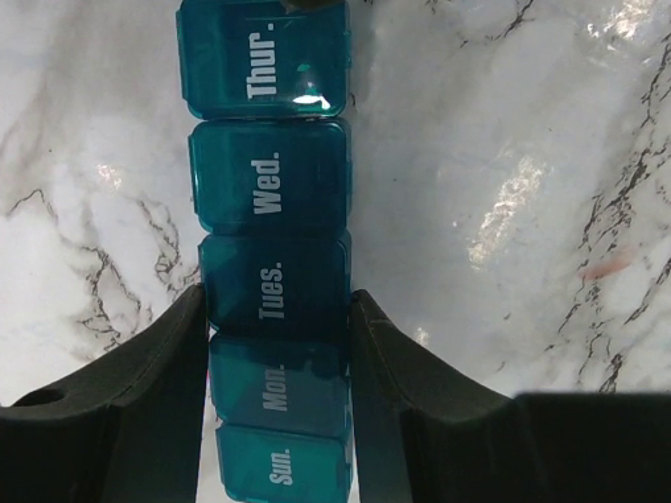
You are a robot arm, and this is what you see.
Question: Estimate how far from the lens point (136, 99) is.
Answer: 146 mm

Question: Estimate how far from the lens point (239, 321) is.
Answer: 137 mm

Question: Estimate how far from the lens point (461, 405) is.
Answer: 41 mm

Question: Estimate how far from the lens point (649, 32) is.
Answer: 125 mm

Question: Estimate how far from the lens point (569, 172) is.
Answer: 138 mm

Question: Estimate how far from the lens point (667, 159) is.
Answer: 134 mm

